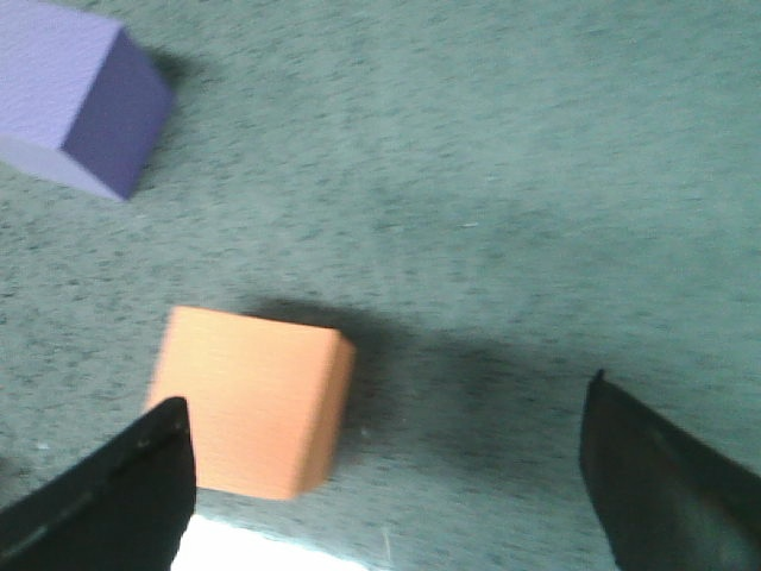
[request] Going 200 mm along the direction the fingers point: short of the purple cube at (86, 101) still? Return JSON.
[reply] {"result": false}
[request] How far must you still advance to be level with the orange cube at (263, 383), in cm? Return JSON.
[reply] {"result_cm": 7.9}
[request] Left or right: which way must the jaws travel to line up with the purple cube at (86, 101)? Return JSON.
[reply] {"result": "left"}
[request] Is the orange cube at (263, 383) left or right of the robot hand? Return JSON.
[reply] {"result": "left"}
